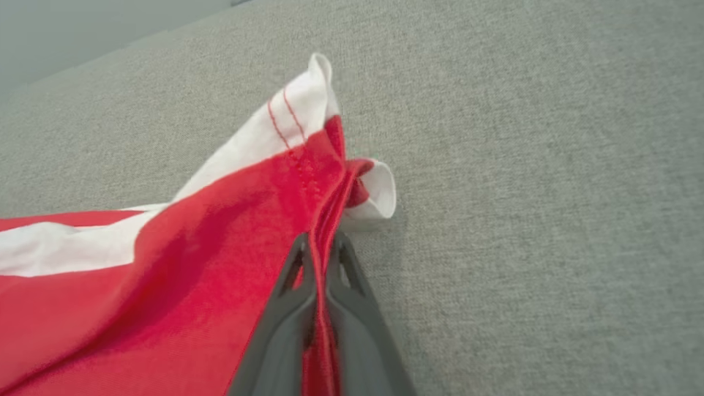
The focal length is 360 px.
**Estimate how far from the lens the spot at (20, 41) is.**
Depth: 55.8 cm.

**By how much does the camera's distance to the spot at (476, 64) exceed its distance to the spot at (597, 200)?**
4.3 cm more distance.

**What's the depth to the spot at (609, 135)?**
Approximately 14.1 cm.

**depth from camera for the spot at (99, 240)**
14.3 cm.

**If I drew a straight line from the spot at (400, 50) to the spot at (99, 240), how long would it be?**
My estimate is 16.8 cm.

**Looking at this photo, what's the depth of the spot at (400, 50)?**
It's roughly 18.7 cm from the lens.

**I need the actual distance from the spot at (597, 200) to the spot at (229, 80), not the on-screen one.**
roughly 18.7 cm

**How much distance separates the camera from the spot at (229, 80)?**
It's 20.8 cm away.

